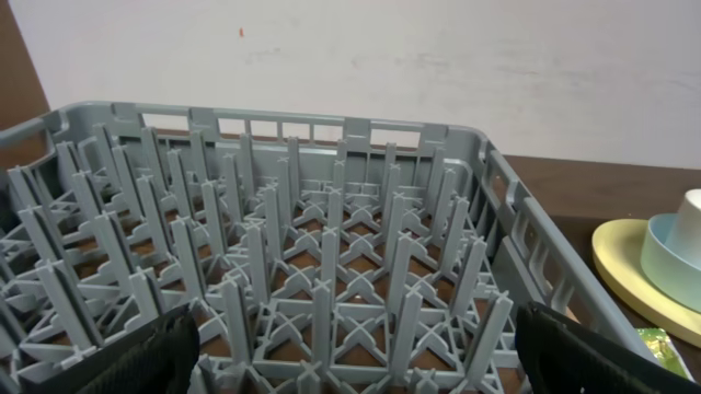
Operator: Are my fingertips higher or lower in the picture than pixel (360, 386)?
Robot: Higher.
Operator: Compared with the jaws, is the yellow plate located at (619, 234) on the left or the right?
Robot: Right.
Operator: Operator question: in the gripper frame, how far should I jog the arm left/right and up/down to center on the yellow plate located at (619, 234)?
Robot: 29.8 cm to the right / 13.8 cm down.
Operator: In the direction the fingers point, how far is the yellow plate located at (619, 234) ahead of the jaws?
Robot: 26.6 cm.
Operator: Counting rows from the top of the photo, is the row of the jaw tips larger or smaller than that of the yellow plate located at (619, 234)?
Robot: Larger.
